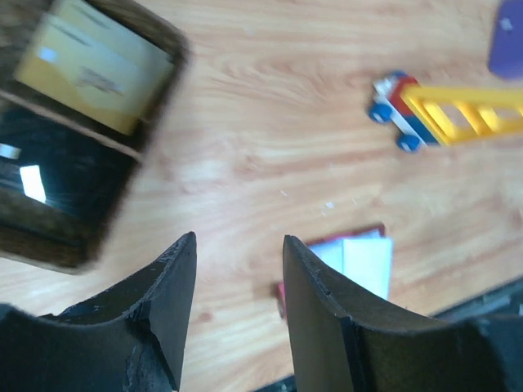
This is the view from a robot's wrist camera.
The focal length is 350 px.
Does the claw lie to the left of the black VIP card at (44, 161) here?
[A] Yes
[B] No
Answer: [B]
Is the gold VIP card at (71, 69) on the left-hand side of the gripper?
[A] No
[B] Yes
Answer: [B]
Up or down in the image: which way must the gold VIP card at (71, 69) move to reach the black VIP card at (44, 161)?
[A] down
[B] up
Answer: [A]
